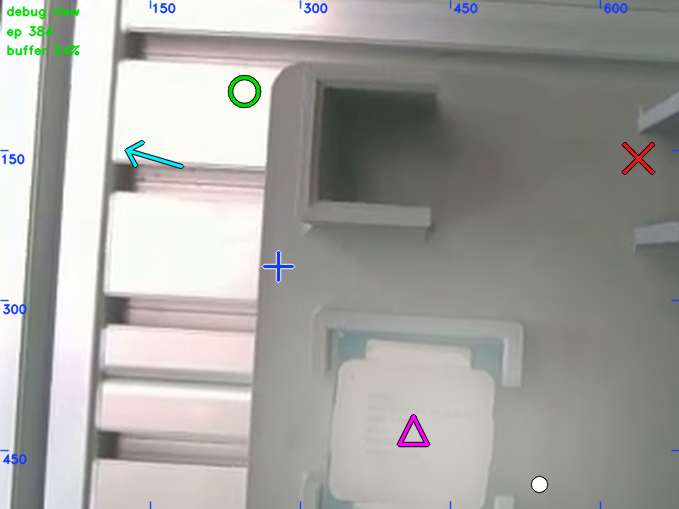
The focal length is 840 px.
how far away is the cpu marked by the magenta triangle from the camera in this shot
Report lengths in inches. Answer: 8.9 in or so.
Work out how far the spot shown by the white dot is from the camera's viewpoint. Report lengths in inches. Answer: Around 9.4 in.
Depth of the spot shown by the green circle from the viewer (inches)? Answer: About 9.9 in.
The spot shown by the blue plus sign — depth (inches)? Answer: Close to 9.6 in.
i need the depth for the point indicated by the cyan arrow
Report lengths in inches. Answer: The point indicated by the cyan arrow sits about 10.0 in away.
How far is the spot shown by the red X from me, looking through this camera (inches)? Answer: I'd estimate 9.3 in.
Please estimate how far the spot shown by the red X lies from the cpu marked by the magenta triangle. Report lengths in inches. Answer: Just about 4.0 in.
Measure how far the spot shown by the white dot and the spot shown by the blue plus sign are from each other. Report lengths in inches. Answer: That's roughly 3.8 in.
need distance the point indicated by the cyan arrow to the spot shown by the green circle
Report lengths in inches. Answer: Straight line: 1.6 in.
